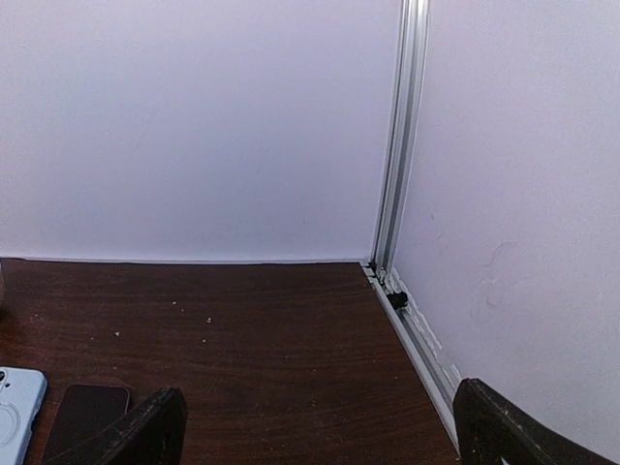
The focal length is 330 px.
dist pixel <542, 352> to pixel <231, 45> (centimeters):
50.4
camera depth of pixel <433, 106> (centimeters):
40.4
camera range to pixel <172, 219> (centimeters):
47.5
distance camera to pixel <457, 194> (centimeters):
36.1
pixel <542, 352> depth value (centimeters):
21.8
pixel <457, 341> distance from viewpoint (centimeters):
35.1
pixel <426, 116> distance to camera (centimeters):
42.6
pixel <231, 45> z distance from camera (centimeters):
39.5
